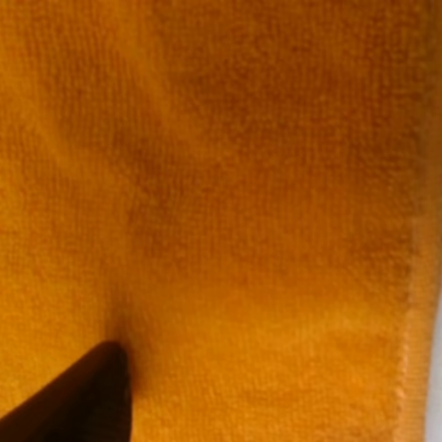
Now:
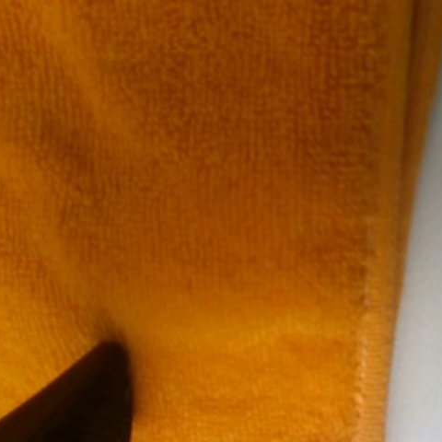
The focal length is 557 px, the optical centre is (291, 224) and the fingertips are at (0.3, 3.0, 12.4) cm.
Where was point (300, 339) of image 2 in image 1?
[345, 335]
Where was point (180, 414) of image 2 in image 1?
[230, 406]
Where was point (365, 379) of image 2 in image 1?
[406, 374]
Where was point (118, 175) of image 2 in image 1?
[182, 178]
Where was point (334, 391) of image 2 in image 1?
[377, 385]
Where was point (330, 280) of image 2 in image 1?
[377, 277]
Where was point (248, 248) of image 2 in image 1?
[301, 246]
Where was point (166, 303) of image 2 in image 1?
[222, 297]
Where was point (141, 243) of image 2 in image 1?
[201, 241]
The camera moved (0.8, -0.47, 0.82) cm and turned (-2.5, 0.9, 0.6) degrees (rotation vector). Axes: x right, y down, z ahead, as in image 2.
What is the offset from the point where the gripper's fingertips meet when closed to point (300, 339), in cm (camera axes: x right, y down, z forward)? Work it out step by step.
In image 1: (345, 335)
Lens distortion: small
Without the rotation = (345, 335) rotated by (2.5, -0.9, -0.6) degrees = (337, 309)
Parallax in x = 337 - 300 = 37 px
Pixels from centre = 337 - 291 = 46 px
Depth = (focal length * move right - pixels from centre * move ahead) / parallax = (557 * 0.8 - 46 * 0.82) / 37 = (445.6 - 37.72) / 37 = 407.88 / 37 = 11.0 cm
Right of the camera = (x - centre x) * depth / focal length = (300 - 291) * 11.0 / 557 = 0.2 cm
Down from the camera = (y - centre y) * depth / focal length = (339 - 224) * 11.0 / 557 = 2.3 cm
From the fingertips = (right, down, depth) - fingertips = (0.2, 2.3, 11.0) - (0.3, 3.0, 12.4) = (-0.1, -0.7, -1.4) cm
Is that point where the fingertips would close? maybe
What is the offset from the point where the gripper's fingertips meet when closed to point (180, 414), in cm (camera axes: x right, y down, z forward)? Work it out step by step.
In image 1: (230, 406)
Lens distortion: small
Without the rotation = (230, 406) rotated by (2.5, -0.9, -0.6) degrees = (224, 380)
Parallax in x = 224 - 180 = 44 px
Pixels from centre = 224 - 291 = -67 px
Depth = (focal length * move right - pixels from centre * move ahead) / parallax = (557 * 0.8 - (-67) * 0.82) / 44 = (445.6 - (-54.94)) / 44 = 500.54 / 44 = 11.4 cm
Right of the camera = (x - centre x) * depth / focal length = (180 - 291) * 11.4 / 557 = -2.3 cm
Down from the camera = (y - centre y) * depth / focal length = (414 - 224) * 11.4 / 557 = 3.9 cm
From the fingertips = (right, down, depth) - fingertips = (-2.3, 3.9, 11.4) - (0.3, 3.0, 12.4) = (-2.6, 0.9, -1.0) cm
Is that point where the fingertips would close? maybe
